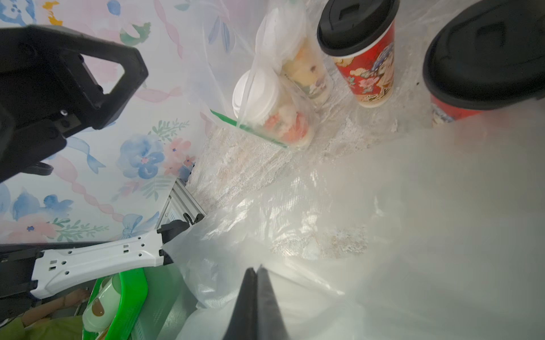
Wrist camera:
Operator: Sweeping upward from the bottom border of the picture, would the white-lidded cup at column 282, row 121 be reached before the black lid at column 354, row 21? Answer in JSON.
Robot: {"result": "yes"}
Operator: If you ran a tape measure from the lens to each object, which of the white-lidded cup or the black lid would give the smaller reading? Answer in JSON.
Robot: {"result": "the black lid"}
